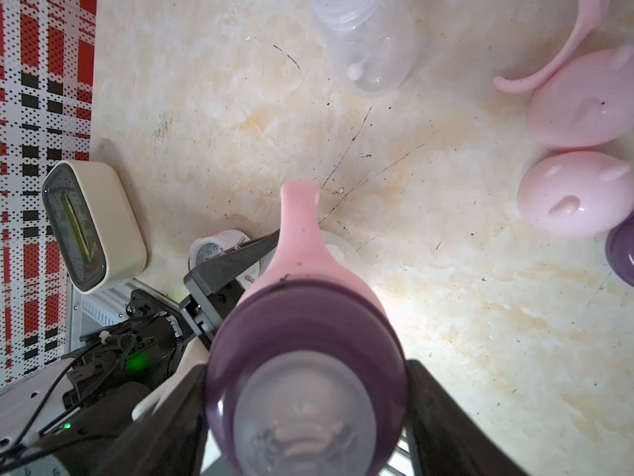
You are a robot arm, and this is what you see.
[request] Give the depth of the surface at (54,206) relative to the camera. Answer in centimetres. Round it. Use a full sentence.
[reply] The surface at (54,206) sits 42 cm from the camera.
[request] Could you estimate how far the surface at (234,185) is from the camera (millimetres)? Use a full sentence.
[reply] The surface at (234,185) appears at a camera distance of 373 mm.
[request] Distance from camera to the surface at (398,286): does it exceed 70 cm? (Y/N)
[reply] N
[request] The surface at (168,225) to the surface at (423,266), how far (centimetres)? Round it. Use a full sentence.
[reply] The straight-line distance between the surface at (168,225) and the surface at (423,266) is 39 cm.
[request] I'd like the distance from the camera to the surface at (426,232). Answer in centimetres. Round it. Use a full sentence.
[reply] The camera is separated from the surface at (426,232) by 29 cm.
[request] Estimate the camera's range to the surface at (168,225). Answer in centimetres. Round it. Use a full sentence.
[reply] The z-distance from the camera to the surface at (168,225) is 43 cm.
